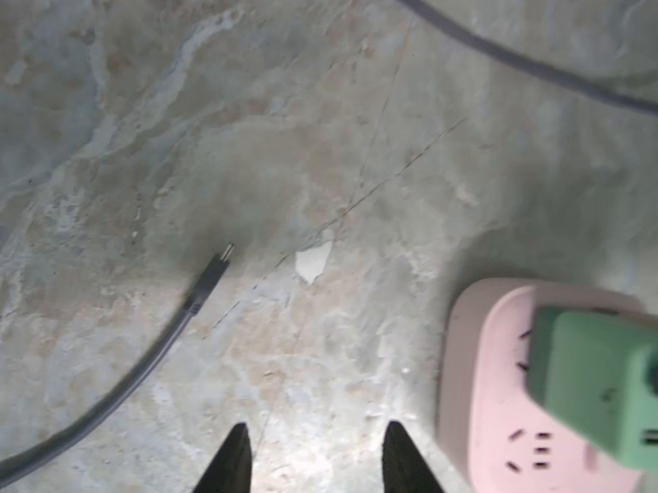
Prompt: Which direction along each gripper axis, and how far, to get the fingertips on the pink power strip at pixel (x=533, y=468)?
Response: Right: 10.0 cm, down: 7.4 cm, forward: 3.6 cm

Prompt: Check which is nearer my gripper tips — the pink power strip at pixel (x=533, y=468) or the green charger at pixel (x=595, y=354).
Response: The green charger

